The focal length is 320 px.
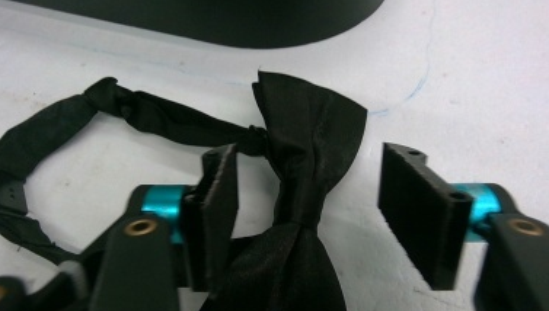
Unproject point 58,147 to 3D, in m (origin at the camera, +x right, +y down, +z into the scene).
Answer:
(-0.089, -0.003, 0.131)

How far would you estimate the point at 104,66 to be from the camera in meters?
0.155

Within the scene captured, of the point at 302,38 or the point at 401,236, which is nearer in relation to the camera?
the point at 401,236

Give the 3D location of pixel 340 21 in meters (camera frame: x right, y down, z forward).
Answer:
(0.033, -0.067, 0.157)

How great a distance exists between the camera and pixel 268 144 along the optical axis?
11.7 cm

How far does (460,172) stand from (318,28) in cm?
9.2

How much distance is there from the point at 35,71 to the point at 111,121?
5.5 centimetres

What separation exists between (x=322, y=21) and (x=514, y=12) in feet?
0.365

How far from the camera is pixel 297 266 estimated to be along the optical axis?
0.092 metres

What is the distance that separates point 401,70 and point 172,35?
117 millimetres

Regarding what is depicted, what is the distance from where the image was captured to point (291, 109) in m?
0.120

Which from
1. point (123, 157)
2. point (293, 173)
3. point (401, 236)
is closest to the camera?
point (401, 236)

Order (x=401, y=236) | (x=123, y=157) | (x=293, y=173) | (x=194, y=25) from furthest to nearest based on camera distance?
(x=194, y=25), (x=123, y=157), (x=293, y=173), (x=401, y=236)

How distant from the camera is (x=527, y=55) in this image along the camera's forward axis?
0.154m

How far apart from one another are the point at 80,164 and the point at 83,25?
0.090 metres

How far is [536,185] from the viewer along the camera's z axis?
11.9 cm

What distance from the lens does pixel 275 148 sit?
11.2 centimetres

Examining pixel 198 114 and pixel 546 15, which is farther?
pixel 546 15

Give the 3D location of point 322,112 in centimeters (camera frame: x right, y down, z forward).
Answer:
(1.9, -1.7, 12.3)

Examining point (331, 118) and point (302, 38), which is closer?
point (331, 118)

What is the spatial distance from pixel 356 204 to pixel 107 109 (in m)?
0.109

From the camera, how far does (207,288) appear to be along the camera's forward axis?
0.069 meters

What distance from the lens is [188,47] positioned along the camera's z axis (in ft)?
0.530
